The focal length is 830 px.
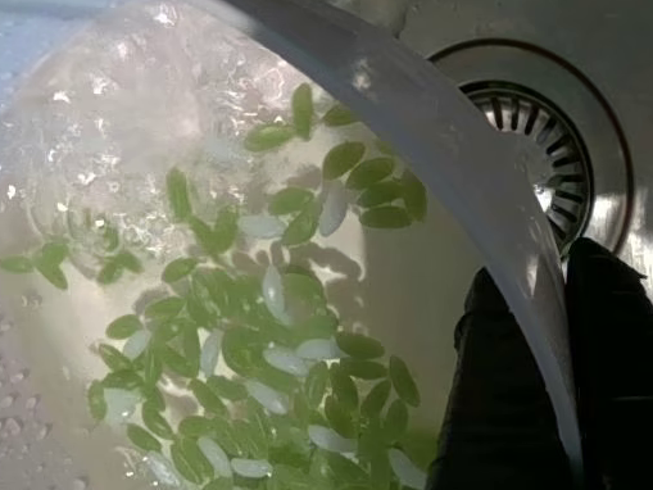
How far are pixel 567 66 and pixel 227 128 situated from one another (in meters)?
0.169

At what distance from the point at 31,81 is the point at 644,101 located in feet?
0.651

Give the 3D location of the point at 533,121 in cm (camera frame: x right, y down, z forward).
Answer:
(7.9, -4.7, 30.9)

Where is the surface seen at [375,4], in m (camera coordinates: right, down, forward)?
(0.020, -0.092, 0.325)

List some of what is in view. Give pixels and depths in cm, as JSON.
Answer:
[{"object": "round drain", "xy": [557, 153], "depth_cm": 30.6}]

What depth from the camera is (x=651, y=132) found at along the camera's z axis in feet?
0.919

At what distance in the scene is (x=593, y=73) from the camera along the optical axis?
0.287 meters

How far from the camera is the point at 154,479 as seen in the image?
0.187 meters

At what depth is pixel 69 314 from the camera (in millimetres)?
191

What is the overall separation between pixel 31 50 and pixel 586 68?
0.632ft

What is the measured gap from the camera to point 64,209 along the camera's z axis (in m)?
0.182

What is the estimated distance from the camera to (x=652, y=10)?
27.1 cm

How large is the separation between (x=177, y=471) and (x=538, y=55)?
19.8 centimetres

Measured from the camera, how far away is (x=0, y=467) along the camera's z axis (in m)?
0.191

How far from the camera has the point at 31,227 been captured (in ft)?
0.611
